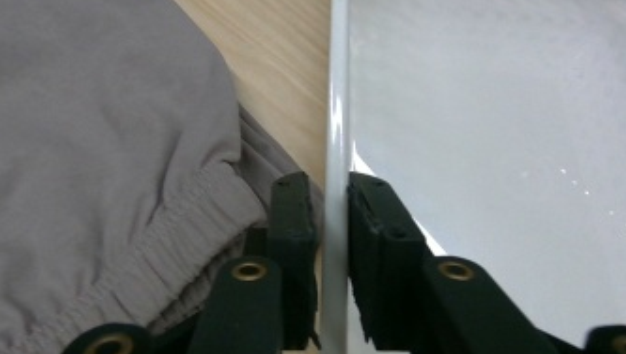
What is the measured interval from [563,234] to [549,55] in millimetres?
107

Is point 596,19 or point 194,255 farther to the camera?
point 596,19

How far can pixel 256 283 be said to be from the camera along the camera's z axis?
6.7 centimetres

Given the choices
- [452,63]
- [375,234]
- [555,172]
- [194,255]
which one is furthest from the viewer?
[452,63]

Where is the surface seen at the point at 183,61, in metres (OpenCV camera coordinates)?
(-0.061, -0.055, 0.189)

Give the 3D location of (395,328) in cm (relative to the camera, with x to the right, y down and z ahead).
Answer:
(1.5, 2.8, 7.7)

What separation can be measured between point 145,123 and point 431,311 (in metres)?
0.15

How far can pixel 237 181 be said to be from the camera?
15.3cm

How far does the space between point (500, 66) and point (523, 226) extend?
0.304 feet

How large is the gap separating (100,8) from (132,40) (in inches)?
1.02

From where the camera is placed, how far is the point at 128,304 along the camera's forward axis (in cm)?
14.0

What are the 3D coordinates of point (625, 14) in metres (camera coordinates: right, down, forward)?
(0.185, -0.097, 0.253)

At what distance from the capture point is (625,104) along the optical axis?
0.749 ft

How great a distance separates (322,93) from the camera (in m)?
0.21

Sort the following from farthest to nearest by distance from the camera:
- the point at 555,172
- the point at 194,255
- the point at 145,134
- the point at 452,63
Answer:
the point at 452,63 > the point at 555,172 > the point at 145,134 > the point at 194,255

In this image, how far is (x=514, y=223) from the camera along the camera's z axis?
19.2cm

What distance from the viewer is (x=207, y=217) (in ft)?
0.48

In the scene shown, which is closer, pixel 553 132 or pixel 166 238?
pixel 166 238

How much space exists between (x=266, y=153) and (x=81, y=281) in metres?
0.09

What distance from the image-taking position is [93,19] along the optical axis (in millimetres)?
191

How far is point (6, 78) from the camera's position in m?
0.18

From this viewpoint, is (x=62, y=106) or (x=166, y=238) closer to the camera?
(x=166, y=238)

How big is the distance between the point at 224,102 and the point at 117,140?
51 mm
